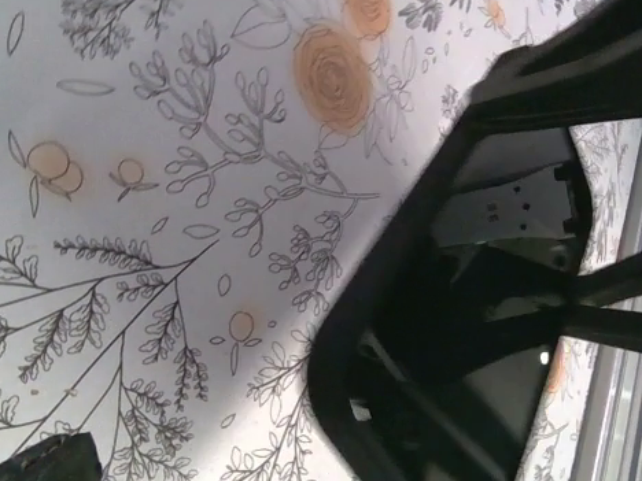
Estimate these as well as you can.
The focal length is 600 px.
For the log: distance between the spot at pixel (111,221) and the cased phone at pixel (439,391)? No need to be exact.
about 9 cm

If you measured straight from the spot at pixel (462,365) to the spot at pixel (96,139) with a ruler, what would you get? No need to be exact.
about 11 cm

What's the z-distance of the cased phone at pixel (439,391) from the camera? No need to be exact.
about 13 cm

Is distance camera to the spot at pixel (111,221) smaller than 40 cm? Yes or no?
yes

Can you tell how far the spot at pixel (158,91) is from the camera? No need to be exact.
about 17 cm

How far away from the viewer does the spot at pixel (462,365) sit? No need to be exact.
about 14 cm

